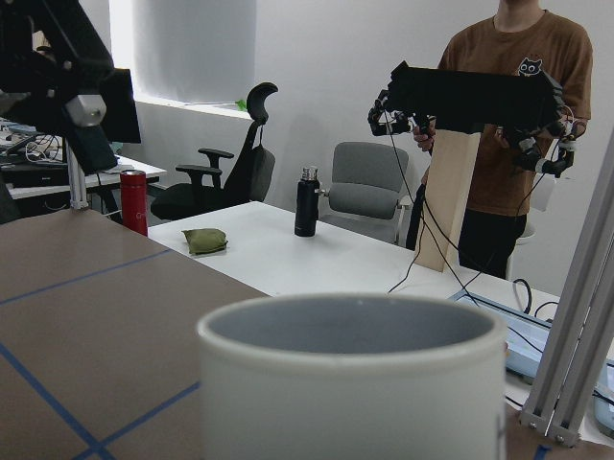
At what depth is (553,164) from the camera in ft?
4.206

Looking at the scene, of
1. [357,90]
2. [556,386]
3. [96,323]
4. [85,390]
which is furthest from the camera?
[357,90]

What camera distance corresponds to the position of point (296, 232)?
4.809 ft

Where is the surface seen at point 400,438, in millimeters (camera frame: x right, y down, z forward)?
(26, 59, 125)

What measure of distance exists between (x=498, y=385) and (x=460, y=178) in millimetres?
1125

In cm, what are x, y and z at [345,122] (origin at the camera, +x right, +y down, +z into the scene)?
(24.0, -67.8, 282.6)

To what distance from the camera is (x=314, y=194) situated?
4.606ft

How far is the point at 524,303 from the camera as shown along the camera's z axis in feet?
3.719

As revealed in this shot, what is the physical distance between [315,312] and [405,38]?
2592mm

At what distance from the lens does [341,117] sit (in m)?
2.841

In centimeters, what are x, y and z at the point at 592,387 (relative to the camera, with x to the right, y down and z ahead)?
(33.3, 18.7, 51.8)

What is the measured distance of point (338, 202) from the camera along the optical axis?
2621 millimetres

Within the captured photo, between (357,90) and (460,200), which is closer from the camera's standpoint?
(460,200)

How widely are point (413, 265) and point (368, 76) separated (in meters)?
1.702

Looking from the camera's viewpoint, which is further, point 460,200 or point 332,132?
point 332,132

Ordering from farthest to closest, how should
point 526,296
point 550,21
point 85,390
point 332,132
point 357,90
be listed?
point 332,132 > point 357,90 > point 550,21 > point 526,296 > point 85,390

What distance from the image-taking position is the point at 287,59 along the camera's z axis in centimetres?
297.1

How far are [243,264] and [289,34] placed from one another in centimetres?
219.4

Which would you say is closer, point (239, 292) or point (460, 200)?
point (239, 292)

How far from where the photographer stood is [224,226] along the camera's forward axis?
58.29 inches

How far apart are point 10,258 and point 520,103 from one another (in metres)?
1.187

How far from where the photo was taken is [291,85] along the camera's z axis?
300.6cm

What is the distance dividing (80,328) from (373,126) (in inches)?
37.23
